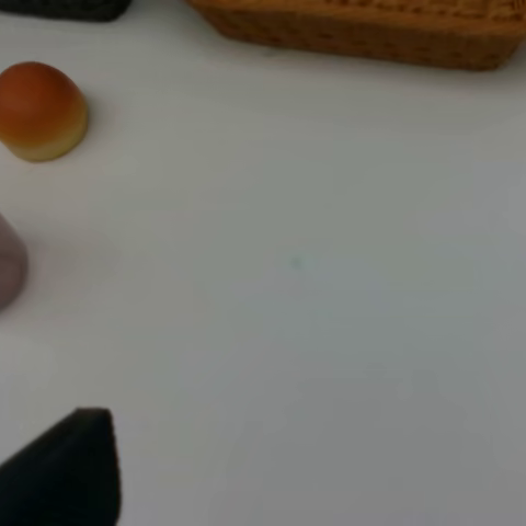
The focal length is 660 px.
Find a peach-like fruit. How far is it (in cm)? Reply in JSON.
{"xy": [37, 109], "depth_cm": 44.9}
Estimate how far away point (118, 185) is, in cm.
46.0
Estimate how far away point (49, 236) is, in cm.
44.4
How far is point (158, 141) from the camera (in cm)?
47.6
